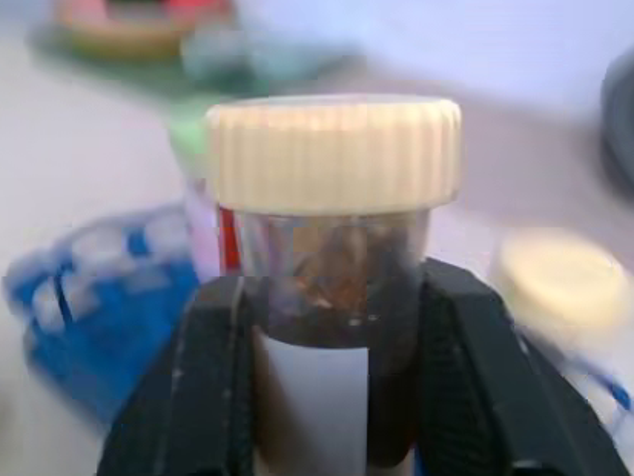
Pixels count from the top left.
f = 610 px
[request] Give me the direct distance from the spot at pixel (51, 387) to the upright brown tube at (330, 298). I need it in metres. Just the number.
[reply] 0.238
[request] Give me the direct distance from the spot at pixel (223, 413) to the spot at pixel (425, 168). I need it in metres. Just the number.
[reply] 0.036
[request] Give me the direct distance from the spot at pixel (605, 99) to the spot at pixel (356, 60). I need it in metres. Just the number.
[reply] 0.266
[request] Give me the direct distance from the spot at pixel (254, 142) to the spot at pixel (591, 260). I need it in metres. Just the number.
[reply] 0.143
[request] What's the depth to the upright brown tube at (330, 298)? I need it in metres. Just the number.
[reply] 0.073
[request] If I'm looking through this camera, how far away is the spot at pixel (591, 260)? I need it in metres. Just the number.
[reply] 0.183
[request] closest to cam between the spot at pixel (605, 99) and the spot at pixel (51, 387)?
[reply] spot at pixel (51, 387)
